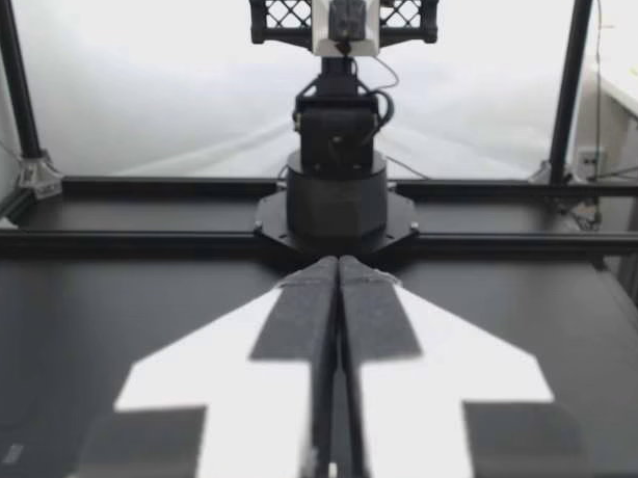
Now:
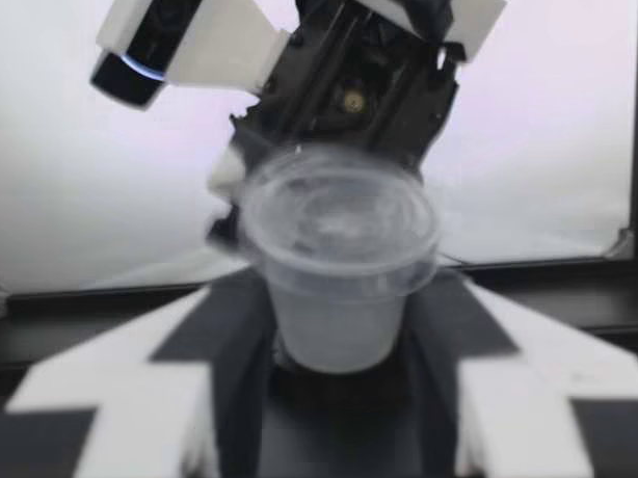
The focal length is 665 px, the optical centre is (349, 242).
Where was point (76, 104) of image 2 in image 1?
[113, 42]
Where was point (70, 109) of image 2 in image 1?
[108, 46]
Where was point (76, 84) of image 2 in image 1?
[114, 26]
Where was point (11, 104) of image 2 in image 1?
[60, 38]
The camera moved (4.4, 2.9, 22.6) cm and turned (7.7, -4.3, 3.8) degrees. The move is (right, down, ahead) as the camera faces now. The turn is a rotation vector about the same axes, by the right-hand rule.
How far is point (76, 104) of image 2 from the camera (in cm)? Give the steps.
Same point in image 1: (113, 42)
Lens distortion: small
With the camera's turn undone = (113, 42) rotated by (-7.7, 4.3, -3.8) degrees = (165, 153)
Disparity in x = 165 - 76 = 89 px
Pixels from centre = 165 - 349 = -184 px
Depth = (focal length × move right - pixels from centre × move ahead) / disparity = (665 × 4.4 - (-184) × 22.6) / 89 = (2926 - (-4158.4)) / 89 = 7084.4 / 89 = 79.6 cm
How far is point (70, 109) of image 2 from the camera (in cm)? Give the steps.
Same point in image 1: (108, 46)
Lens distortion: small
With the camera's turn undone = (108, 46) rotated by (-7.7, 4.3, -3.8) degrees = (160, 157)
Disparity in x = 160 - 70 = 90 px
Pixels from centre = 160 - 349 = -189 px
Depth = (focal length × move right - pixels from centre × move ahead) / disparity = (665 × 4.4 - (-189) × 22.6) / 90 = (2926 - (-4271.4)) / 90 = 7197.4 / 90 = 80.0 cm
